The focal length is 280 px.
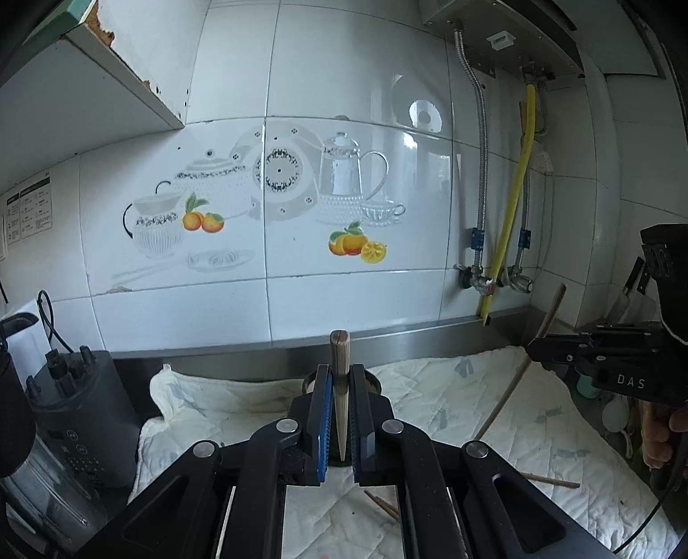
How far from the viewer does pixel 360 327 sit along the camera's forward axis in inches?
19.22

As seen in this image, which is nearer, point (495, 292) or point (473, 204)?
point (473, 204)

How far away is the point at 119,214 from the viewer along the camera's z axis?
0.31m

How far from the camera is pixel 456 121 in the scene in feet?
1.43

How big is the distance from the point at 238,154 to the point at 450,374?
54.3 centimetres

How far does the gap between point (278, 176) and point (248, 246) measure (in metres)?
0.12

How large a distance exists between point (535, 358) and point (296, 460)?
197 millimetres

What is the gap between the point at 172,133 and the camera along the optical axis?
0.31m

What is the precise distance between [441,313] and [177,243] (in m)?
0.50

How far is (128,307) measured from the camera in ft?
1.15

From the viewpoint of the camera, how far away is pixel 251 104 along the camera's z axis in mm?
334

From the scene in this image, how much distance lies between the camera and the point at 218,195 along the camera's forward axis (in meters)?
0.36

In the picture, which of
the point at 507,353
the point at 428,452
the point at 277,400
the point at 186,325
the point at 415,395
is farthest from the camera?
the point at 507,353

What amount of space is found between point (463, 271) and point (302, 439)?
51.9 centimetres

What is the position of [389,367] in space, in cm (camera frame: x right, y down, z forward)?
(8.4, 16.3, 48.8)

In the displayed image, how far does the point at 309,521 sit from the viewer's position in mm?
226

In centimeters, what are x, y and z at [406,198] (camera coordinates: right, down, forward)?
(10.6, -14.0, 44.8)

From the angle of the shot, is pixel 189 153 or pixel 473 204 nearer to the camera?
pixel 189 153

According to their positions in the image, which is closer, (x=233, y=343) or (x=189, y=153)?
(x=189, y=153)

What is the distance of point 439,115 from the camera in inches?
16.64

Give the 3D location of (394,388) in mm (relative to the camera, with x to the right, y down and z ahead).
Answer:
(95, 201, 476)

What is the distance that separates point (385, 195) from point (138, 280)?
1.403 ft

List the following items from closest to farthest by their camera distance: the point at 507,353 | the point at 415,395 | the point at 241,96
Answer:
the point at 241,96
the point at 415,395
the point at 507,353
